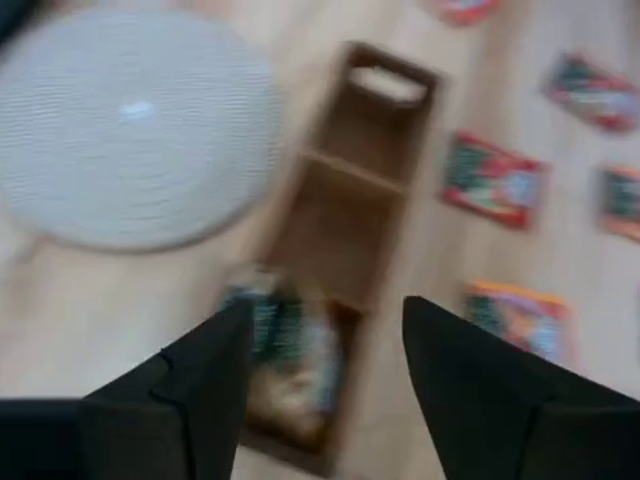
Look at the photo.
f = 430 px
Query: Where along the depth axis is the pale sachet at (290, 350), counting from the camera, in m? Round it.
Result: about 0.19 m
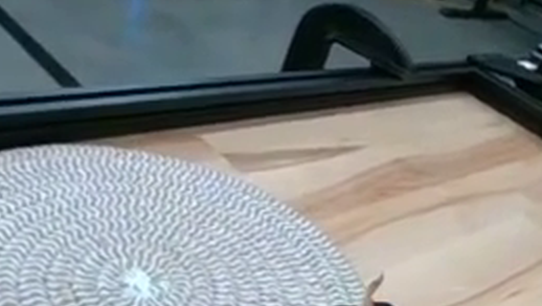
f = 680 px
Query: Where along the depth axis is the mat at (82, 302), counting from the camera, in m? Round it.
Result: about 0.24 m
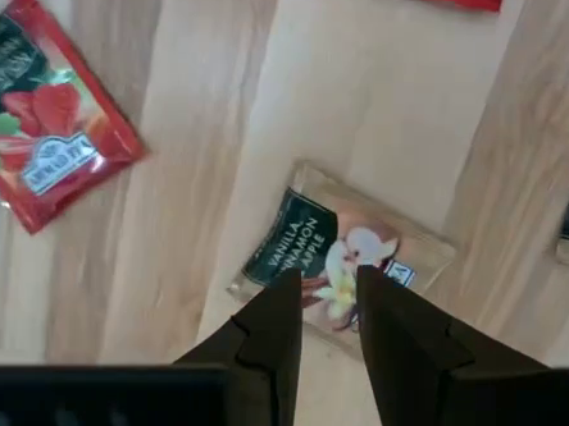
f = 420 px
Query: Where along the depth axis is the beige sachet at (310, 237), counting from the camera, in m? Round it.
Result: about 0.17 m
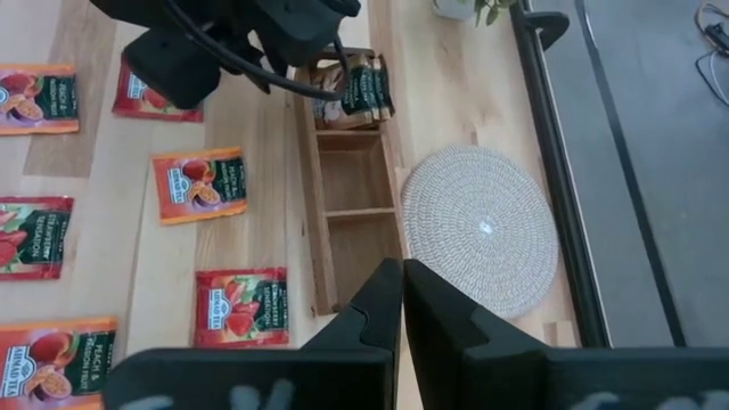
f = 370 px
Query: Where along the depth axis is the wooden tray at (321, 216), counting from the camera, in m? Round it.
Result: about 0.31 m
